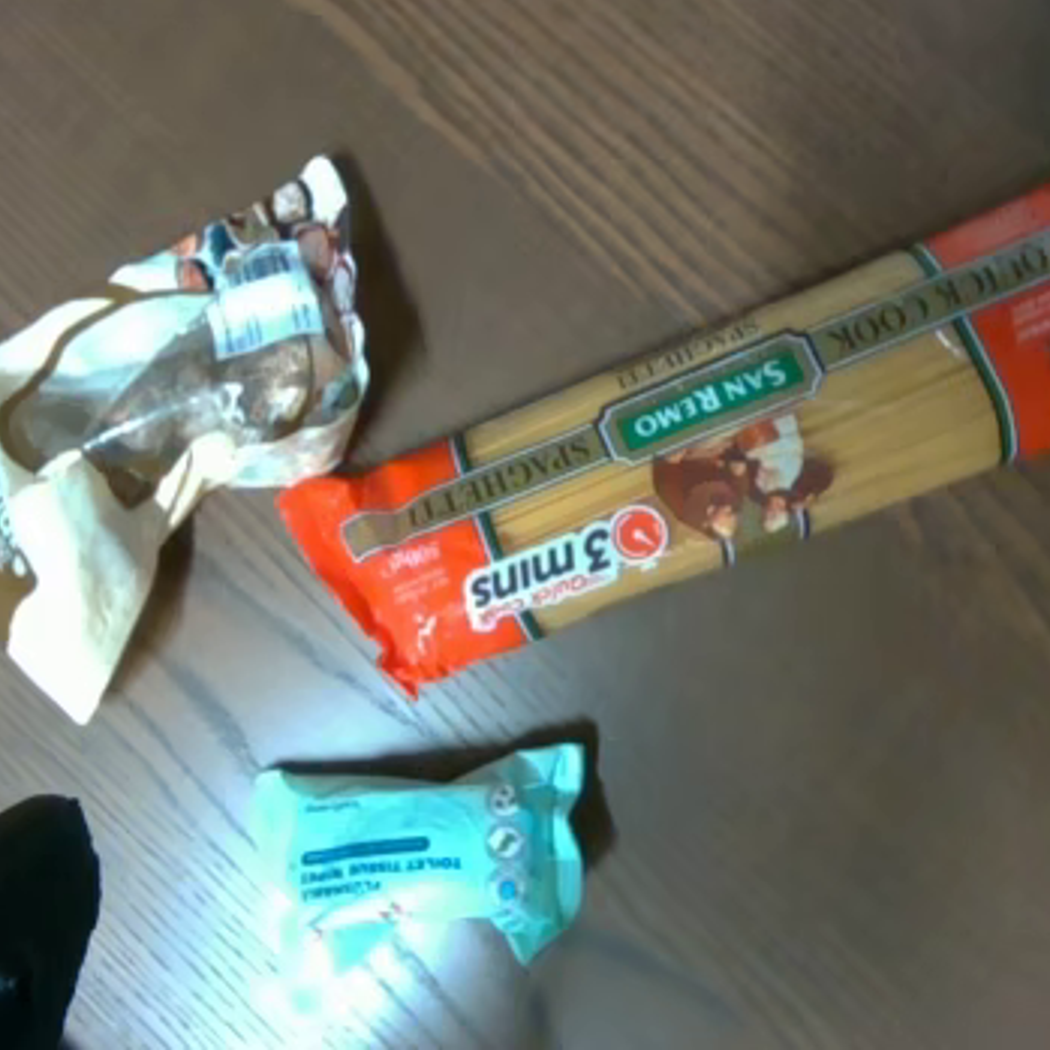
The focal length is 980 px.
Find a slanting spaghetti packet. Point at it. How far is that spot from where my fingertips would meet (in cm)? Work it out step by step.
Where the fingertips would meet: pixel (511, 855), depth ~ 9.5 cm
Slanting spaghetti packet: pixel (952, 359), depth ~ 33.9 cm
Ahead = object depth - fingertip depth = 33.9 - 9.5 = 24.4 cm
Right of the fingertips ~ 15.1 cm
Down from the fingertips ~ -8.6 cm
Distance = sqrt(ahead**2 + right**2 + down**2) = sqrt(24.4**2 + 15.1**2 + (-8.6)**2) = 30.0 cm
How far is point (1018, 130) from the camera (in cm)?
36.9
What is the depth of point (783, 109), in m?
0.378
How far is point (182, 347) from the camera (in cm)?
36.5
